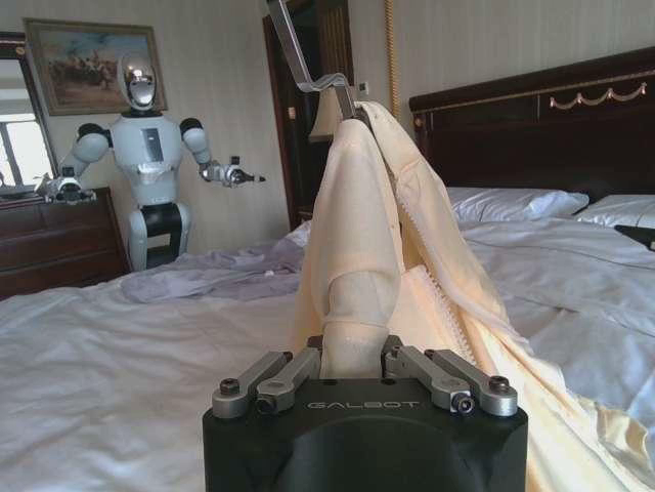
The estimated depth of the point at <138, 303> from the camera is 114 cm.
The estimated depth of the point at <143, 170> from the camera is 172 cm.
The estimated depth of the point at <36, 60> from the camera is 268 cm.
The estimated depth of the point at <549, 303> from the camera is 85 cm.
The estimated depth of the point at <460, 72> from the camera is 212 cm.
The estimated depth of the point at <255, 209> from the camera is 379 cm.
